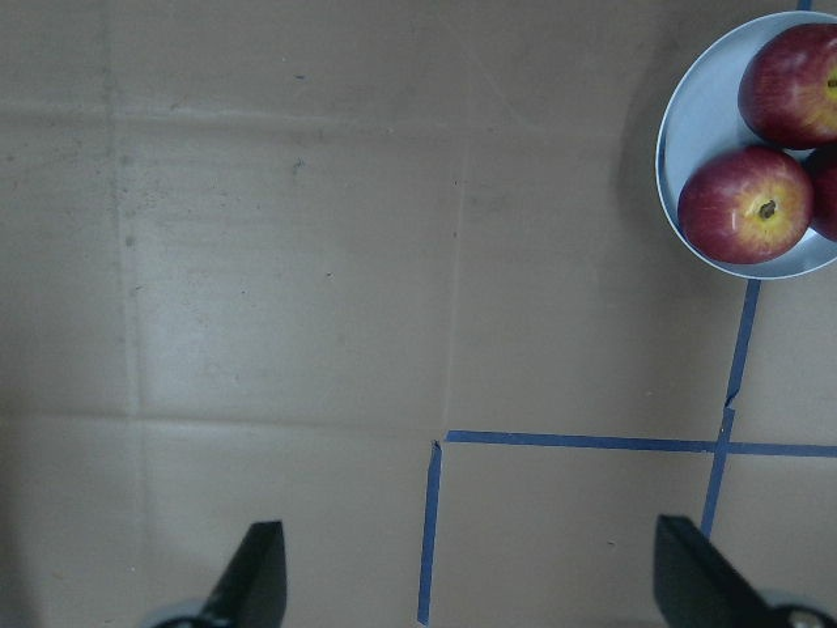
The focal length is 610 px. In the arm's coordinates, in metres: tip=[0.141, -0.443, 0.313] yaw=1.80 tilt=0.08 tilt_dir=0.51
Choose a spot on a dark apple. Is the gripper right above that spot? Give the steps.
Dark apple: pixel (746, 208)
Where the gripper would land: (430, 318)
Gap right in the picture: about 0.200 m
Gap up in the picture: about 0.080 m
Picture right, in the arm's axes = (cos(yaw), sin(yaw)) = (cos(1.80), sin(1.80)) = (-0.227, 0.974)
Picture up, in the arm's axes = (-sin(yaw), cos(yaw)) = (-0.974, -0.227)
Move = gap right * picture right + gap up * picture up = 0.200 * (-0.227, 0.974) + 0.080 * (-0.974, -0.227) = (-0.123, 0.177) m
Target = tip + move = (0.141, -0.443) + (-0.123, 0.177) = (0.018, -0.266) m
Distance to move = sqrt((-0.123)^2 + 0.177^2) = 0.216 m
Lined up (within 0.02 m)? 0.216 >= 0.02, so no
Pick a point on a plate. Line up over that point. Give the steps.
Plate: pixel (704, 124)
Where the gripper would land: (430, 318)
Gap right in the picture: about 0.197 m
Gap up in the picture: about 0.138 m
Picture right, in the arm's axes = (cos(yaw), sin(yaw)) = (cos(1.80), sin(1.80)) = (-0.227, 0.974)
Picture up, in the arm's axes = (-sin(yaw), cos(yaw)) = (-0.974, -0.227)
Move = gap right * picture right + gap up * picture up = 0.197 * (-0.227, 0.974) + 0.138 * (-0.974, -0.227) = (-0.179, 0.161) m
Target = tip + move = (0.141, -0.443) + (-0.179, 0.161) = (-0.038, -0.282) m
Distance to move = sqrt((-0.179)^2 + 0.161^2) = 0.241 m
Already lined up (within 0.02 m)? 0.241 >= 0.02, so no
